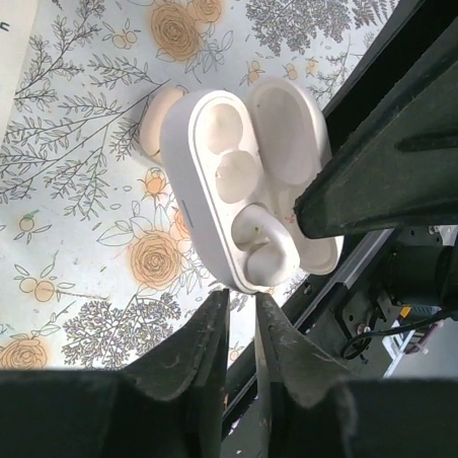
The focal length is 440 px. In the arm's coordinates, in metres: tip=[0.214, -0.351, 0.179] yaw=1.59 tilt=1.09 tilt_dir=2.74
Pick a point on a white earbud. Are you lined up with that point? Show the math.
White earbud: at (260, 233)
Spot straight below the gripper: (81, 288)
Error right in the image ≈ -0.007 m (measured in the arm's xy plane; from this camera angle, the point appears right of the landing spot)
Error up in the image ≈ 0.021 m
Image right, in the arm's axes = (cos(yaw), sin(yaw)) = (cos(1.59), sin(1.59)) = (-0.019, 1.000)
Image up, in the arm's axes = (-sin(yaw), cos(yaw)) = (-1.000, -0.019)
Move = error right × image right + error up × image up = -0.007 × (-0.019, 1.000) + 0.021 × (-1.000, -0.019) = (-0.021, -0.007) m
Goal = tip + move = (0.214, -0.351) + (-0.021, -0.007) = (0.193, -0.358) m
Length of the move = √((-0.021)² + (-0.007)²) = 0.022 m
Lined up (within 0.02 m)? 0.022 ≥ 0.02, so no
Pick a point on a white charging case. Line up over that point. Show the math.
White charging case: at (245, 149)
Spot straight below the gripper: (81, 288)
Error right in the image ≈ -0.015 m (measured in the arm's xy plane; from this camera angle, the point appears right of the landing spot)
Error up in the image ≈ 0.044 m
Image right, in the arm's axes = (cos(yaw), sin(yaw)) = (cos(1.59), sin(1.59)) = (-0.019, 1.000)
Image up, in the arm's axes = (-sin(yaw), cos(yaw)) = (-1.000, -0.019)
Move = error right × image right + error up × image up = -0.015 × (-0.019, 1.000) + 0.044 × (-1.000, -0.019) = (-0.044, -0.016) m
Goal = tip + move = (0.214, -0.351) + (-0.044, -0.016) = (0.170, -0.367) m
Length of the move = √((-0.044)² + (-0.016)²) = 0.047 m
Lined up before moving (within 0.02 m)? 0.047 ≥ 0.02, so no
